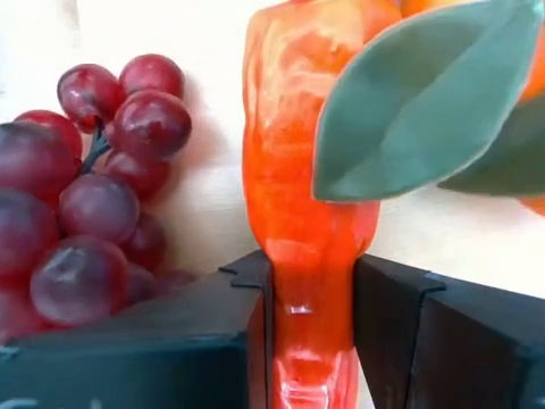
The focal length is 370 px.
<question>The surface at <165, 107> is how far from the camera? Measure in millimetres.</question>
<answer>Roughly 86 millimetres</answer>
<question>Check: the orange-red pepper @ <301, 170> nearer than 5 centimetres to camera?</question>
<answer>No</answer>
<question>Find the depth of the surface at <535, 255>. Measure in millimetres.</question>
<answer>Roughly 113 millimetres</answer>
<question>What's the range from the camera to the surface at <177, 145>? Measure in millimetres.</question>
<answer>Roughly 90 millimetres</answer>
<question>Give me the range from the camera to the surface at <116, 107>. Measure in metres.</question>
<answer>Roughly 0.095 metres</answer>
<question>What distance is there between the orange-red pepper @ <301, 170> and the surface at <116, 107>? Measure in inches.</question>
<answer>Roughly 2.1 inches</answer>
